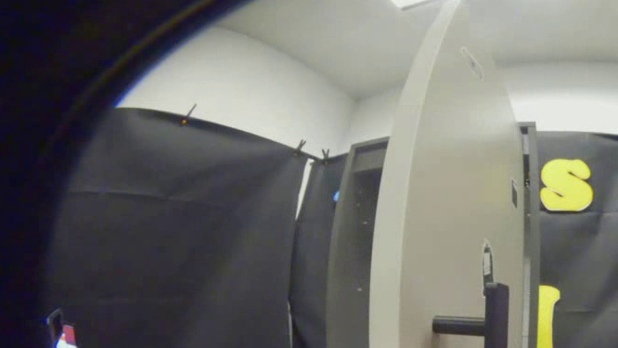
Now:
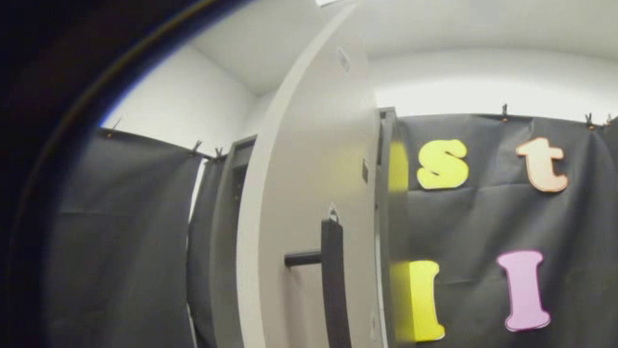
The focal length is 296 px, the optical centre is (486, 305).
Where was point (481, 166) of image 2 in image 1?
[605, 190]
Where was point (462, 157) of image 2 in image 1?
[586, 179]
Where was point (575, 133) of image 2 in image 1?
out of view
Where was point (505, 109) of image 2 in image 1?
out of view
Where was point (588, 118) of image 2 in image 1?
out of view
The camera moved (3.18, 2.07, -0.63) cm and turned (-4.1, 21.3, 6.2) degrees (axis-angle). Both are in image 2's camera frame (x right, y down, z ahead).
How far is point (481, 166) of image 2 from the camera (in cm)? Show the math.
Same point in image 1: (605, 190)
Lens distortion: too large to triangulate
Estimated depth ≈ 96.0 cm
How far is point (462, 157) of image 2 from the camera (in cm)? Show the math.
Same point in image 1: (586, 179)
Lens distortion: too large to triangulate
Estimated depth ≈ 95.1 cm
